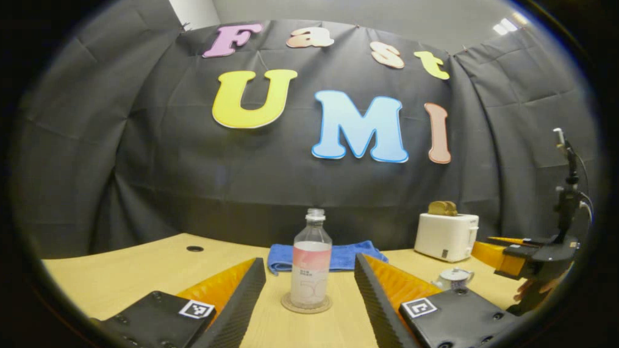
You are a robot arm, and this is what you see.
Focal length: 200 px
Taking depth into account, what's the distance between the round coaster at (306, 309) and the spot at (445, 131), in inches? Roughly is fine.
The distance is about 39 inches.

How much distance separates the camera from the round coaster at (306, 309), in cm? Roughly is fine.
It's about 26 centimeters away.

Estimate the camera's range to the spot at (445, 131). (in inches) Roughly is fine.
Estimated at 30 inches.

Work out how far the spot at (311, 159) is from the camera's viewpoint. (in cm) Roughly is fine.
Its depth is about 68 centimeters.

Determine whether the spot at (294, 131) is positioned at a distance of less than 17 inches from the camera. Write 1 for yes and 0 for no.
0

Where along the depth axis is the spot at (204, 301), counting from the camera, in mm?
68 millimeters.

